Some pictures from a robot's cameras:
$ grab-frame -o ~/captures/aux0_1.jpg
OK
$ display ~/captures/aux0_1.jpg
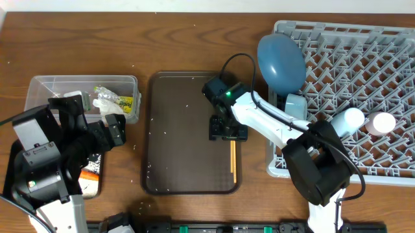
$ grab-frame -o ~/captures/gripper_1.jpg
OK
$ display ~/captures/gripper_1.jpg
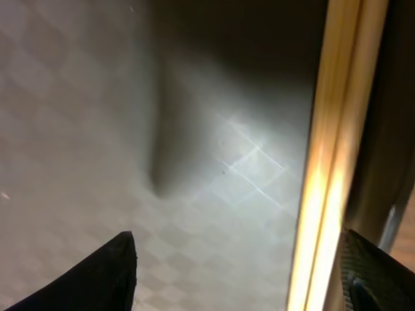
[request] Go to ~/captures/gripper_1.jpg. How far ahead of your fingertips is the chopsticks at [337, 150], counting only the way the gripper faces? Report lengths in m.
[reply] Roughly 0.01 metres.
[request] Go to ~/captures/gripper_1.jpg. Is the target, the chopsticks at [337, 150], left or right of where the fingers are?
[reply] Right.
